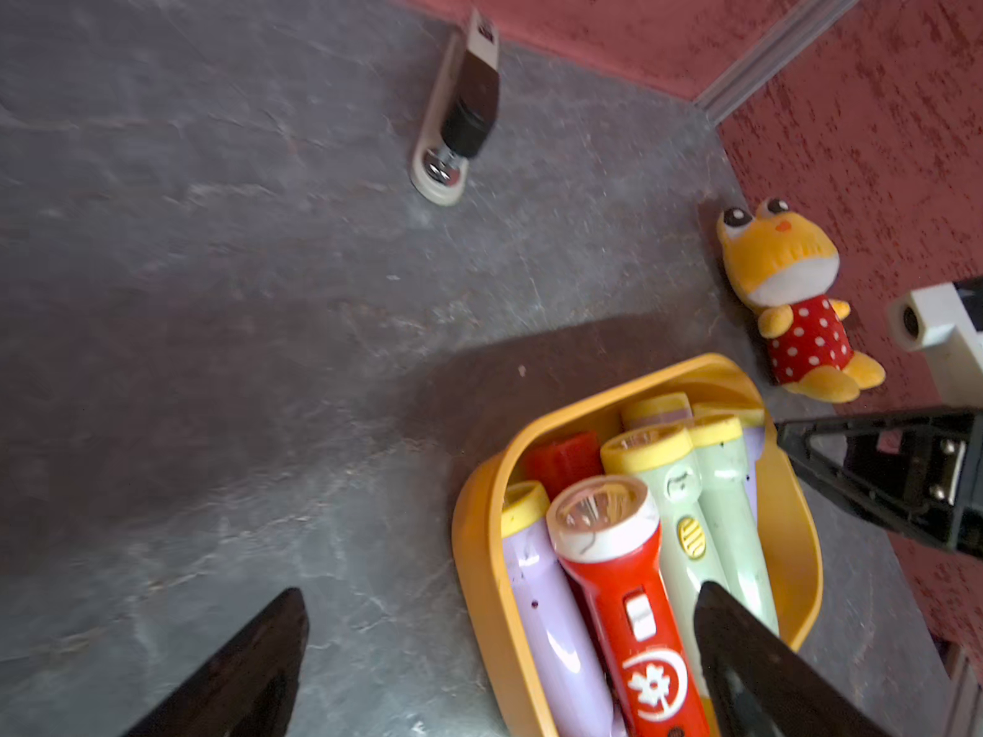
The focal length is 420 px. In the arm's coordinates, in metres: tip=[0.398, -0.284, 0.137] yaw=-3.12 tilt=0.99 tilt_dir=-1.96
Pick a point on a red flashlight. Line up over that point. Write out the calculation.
Red flashlight: pixel (602, 517)
Going straight down, the gripper lands at: (363, 583)
Gap right in the image ≈ 0.081 m
Gap up in the image ≈ 0.024 m
Image right, in the arm's axes = (cos(yaw), sin(yaw)) = (cos(-3.12), sin(-3.12)) = (-1.000, -0.022)
Image up, in the arm's axes = (-sin(yaw), cos(yaw)) = (0.022, -1.000)
Move = gap right × image right + gap up × image up = 0.081 × (-1.000, -0.022) + 0.024 × (0.022, -1.000) = (-0.080, -0.026) m
Goal = tip + move = (0.398, -0.284) + (-0.080, -0.026) = (0.318, -0.310) m
Distance to move = √((-0.080)² + (-0.026)²) = 0.084 m
Already lined up (within 0.02 m)? 0.084 ≥ 0.02, so no
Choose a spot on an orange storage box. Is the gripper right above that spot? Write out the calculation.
Orange storage box: pixel (710, 378)
Going straight down, the gripper lands at: (363, 583)
Gap right in the image ≈ 0.199 m
Gap up in the image ≈ 0.114 m
Image right, in the arm's axes = (cos(yaw), sin(yaw)) = (cos(-3.12), sin(-3.12)) = (-1.000, -0.022)
Image up, in the arm's axes = (-sin(yaw), cos(yaw)) = (0.022, -1.000)
Move = gap right × image right + gap up × image up = 0.199 × (-1.000, -0.022) + 0.114 × (0.022, -1.000) = (-0.196, -0.118) m
Goal = tip + move = (0.398, -0.284) + (-0.196, -0.118) = (0.202, -0.402) m
Distance to move = √((-0.196)² + (-0.118)²) = 0.229 m
Lined up (within 0.02 m)? 0.229 ≥ 0.02, so no
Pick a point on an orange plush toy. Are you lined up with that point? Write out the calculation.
Orange plush toy: pixel (780, 254)
Going straight down, the gripper lands at: (363, 583)
Gap right in the image ≈ 0.344 m
Gap up in the image ≈ 0.262 m
Image right, in the arm's axes = (cos(yaw), sin(yaw)) = (cos(-3.12), sin(-3.12)) = (-1.000, -0.022)
Image up, in the arm's axes = (-sin(yaw), cos(yaw)) = (0.022, -1.000)
Move = gap right × image right + gap up × image up = 0.344 × (-1.000, -0.022) + 0.262 × (0.022, -1.000) = (-0.338, -0.270) m
Goal = tip + move = (0.398, -0.284) + (-0.338, -0.270) = (0.060, -0.554) m
Distance to move = √((-0.338)² + (-0.270)²) = 0.433 m
Lined up (within 0.02 m)? 0.433 ≥ 0.02, so no
